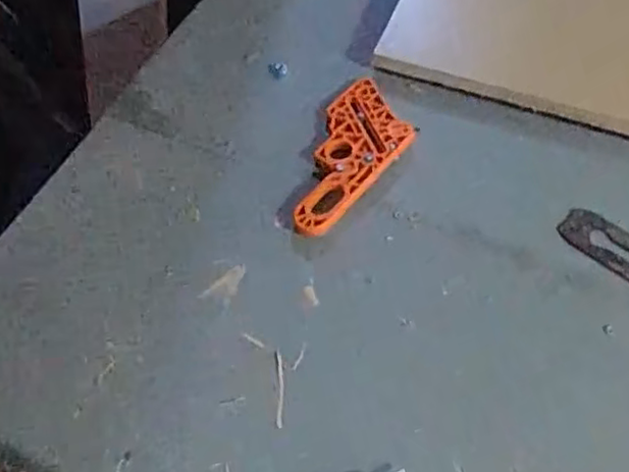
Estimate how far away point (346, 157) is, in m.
0.67
